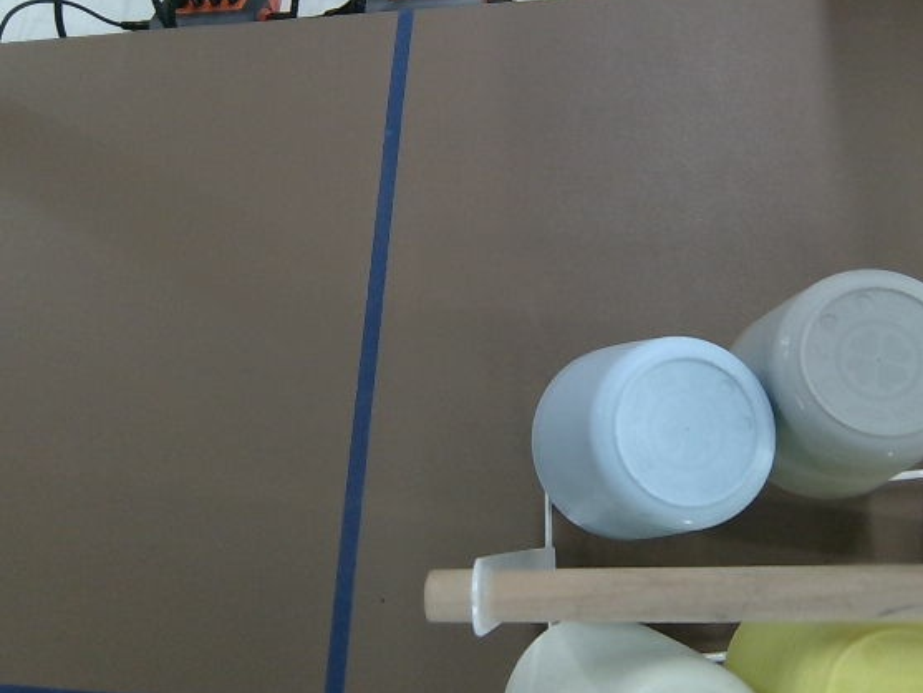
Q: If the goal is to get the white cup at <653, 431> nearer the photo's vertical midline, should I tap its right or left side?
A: right
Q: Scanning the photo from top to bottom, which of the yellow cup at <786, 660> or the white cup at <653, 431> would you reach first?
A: the white cup
